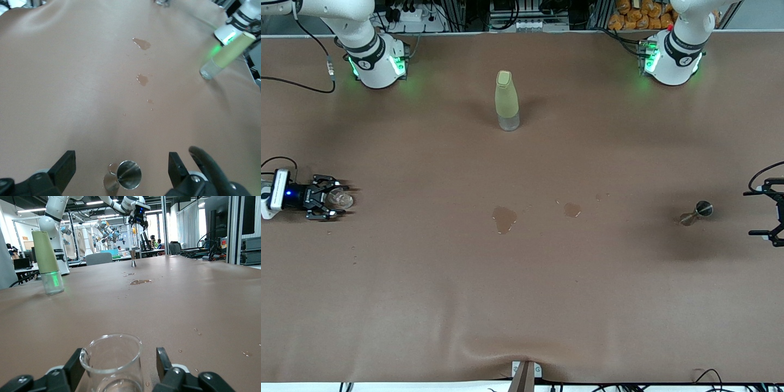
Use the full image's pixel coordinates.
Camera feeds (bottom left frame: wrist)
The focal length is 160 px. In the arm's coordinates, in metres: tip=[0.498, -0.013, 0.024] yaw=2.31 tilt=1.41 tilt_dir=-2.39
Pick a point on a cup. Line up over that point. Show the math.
Cup: at (111, 359)
Spot straight below the gripper: (125, 378)
Error right in the image ≈ -0.014 m
Error up in the image ≈ 0.011 m
Image right, in the arm's axes = (cos(yaw), sin(yaw)) = (cos(2.31), sin(2.31)) = (-0.674, 0.739)
Image up, in the arm's axes = (-sin(yaw), cos(yaw)) = (-0.739, -0.674)
Move = error right × image right + error up × image up = -0.014 × (-0.674, 0.739) + 0.011 × (-0.739, -0.674) = (0.001, -0.018) m
Target = tip + move = (0.498, -0.013) + (0.001, -0.018) = (0.499, -0.031) m
Length of the move = √(0.001² + (-0.018)²) = 0.018 m
Already lined up (within 0.02 m)? 0.018 < 0.02, so yes
